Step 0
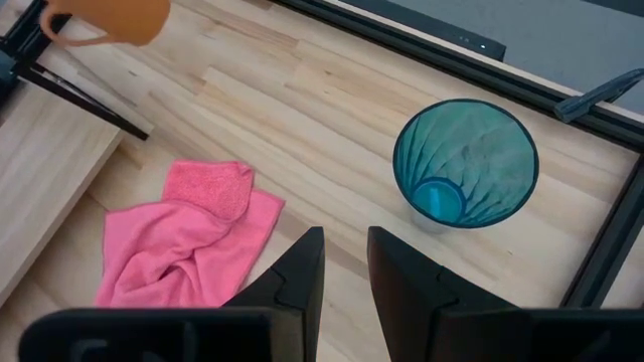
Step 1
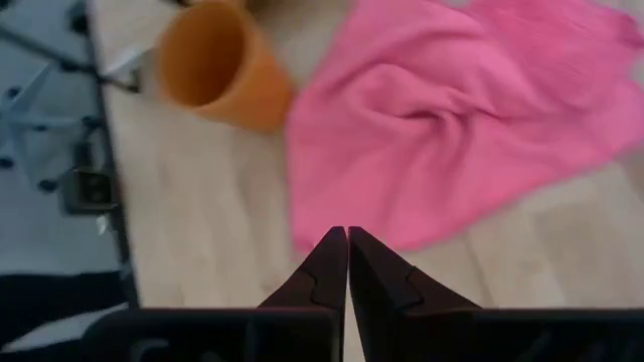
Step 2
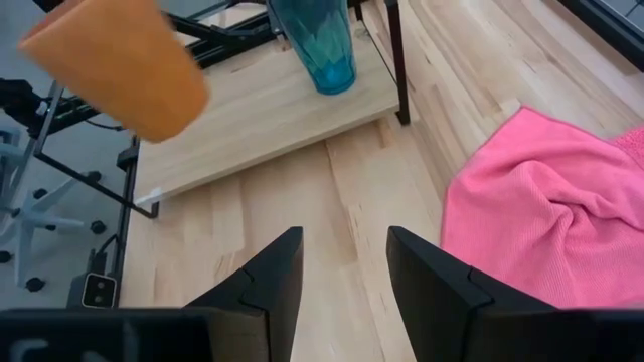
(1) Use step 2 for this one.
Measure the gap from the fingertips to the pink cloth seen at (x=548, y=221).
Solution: 0.282m
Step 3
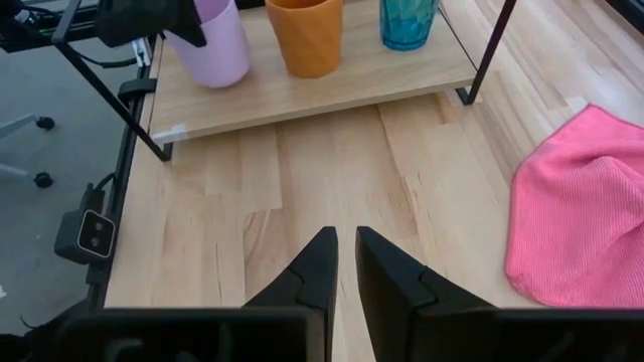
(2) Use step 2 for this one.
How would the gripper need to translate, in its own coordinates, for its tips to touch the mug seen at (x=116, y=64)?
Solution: 0.136m to the left, then 0.055m up, then 0.116m forward
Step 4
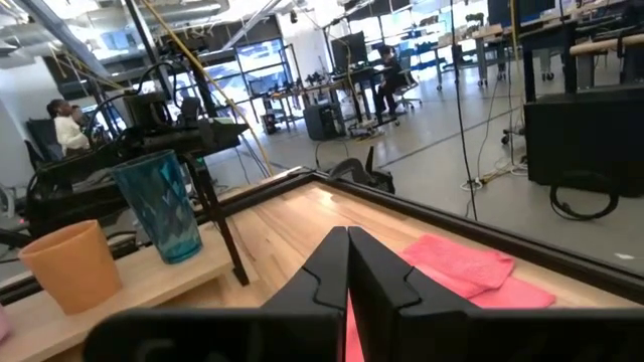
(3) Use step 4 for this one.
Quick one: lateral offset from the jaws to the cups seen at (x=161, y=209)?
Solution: 0.234m to the left
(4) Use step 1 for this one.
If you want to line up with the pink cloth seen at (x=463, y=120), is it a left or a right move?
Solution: right
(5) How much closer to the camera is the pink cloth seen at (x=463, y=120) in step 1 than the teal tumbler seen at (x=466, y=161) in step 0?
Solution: 0.055m
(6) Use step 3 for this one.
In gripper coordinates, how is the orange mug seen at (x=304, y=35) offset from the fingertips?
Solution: 0.027m to the left, then 0.083m up, then 0.286m forward
